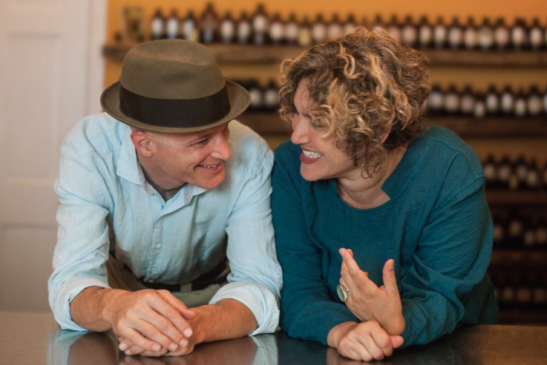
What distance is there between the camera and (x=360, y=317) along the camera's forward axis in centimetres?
172

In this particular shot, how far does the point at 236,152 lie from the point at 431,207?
52cm

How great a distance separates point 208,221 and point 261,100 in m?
2.25

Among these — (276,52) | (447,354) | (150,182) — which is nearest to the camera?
(447,354)

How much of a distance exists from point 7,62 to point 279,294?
9.18ft

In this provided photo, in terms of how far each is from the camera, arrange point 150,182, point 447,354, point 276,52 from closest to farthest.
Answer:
point 447,354, point 150,182, point 276,52

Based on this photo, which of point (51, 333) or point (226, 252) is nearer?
point (51, 333)

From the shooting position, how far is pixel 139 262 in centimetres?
207

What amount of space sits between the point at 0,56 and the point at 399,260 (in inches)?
116

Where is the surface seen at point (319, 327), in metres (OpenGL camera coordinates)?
(0.10, -0.32, -1.72)

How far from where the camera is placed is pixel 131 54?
1.76m

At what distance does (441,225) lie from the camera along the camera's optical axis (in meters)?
1.81

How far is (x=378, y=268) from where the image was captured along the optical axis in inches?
75.6

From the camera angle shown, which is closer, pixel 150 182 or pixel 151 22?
pixel 150 182

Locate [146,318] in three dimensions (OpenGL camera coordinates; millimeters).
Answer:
(-252, -271, -1544)

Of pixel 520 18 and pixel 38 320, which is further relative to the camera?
pixel 520 18

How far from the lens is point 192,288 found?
87.5 inches

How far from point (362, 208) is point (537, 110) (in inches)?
104

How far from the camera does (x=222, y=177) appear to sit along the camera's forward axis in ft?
6.02

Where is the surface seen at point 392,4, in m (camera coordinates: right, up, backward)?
(0.67, 1.01, -4.37)

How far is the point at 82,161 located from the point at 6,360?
54cm

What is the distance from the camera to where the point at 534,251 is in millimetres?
4195

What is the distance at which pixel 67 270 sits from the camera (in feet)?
5.78
